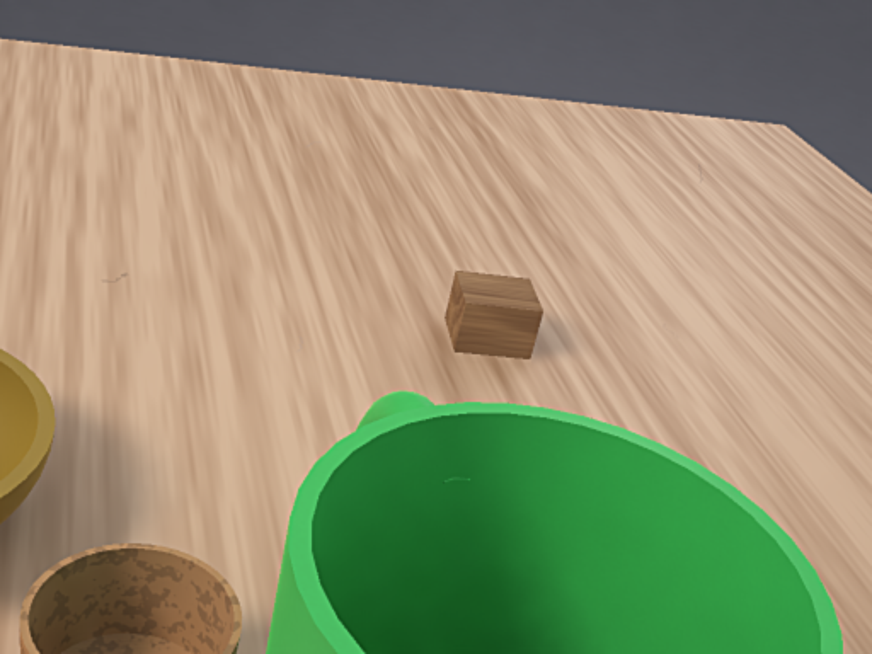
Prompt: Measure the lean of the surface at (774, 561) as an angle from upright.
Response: 0°

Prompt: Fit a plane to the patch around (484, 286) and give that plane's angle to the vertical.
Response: 90°

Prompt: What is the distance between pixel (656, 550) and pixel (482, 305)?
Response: 0.187 meters

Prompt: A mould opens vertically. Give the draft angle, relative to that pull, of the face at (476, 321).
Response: 0°

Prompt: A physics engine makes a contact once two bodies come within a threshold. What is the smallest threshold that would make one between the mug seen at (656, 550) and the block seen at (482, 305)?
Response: 0.140 meters

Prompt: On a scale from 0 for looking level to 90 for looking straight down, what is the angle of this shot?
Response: 29°

